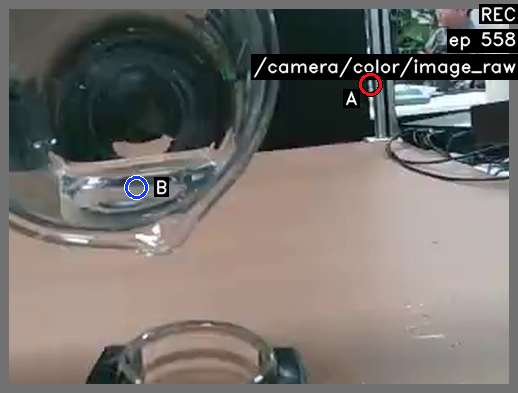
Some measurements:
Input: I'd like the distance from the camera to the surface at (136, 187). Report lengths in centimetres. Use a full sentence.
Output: From the viewpoint of this photo, the surface at (136, 187) is 20.1cm away.
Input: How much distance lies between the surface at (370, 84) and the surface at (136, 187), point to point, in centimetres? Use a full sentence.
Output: The distance from the surface at (370, 84) to the surface at (136, 187) is 129.1cm.
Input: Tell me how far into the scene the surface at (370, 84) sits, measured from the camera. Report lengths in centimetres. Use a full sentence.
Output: The z-distance from the camera to the surface at (370, 84) is 142.8cm.
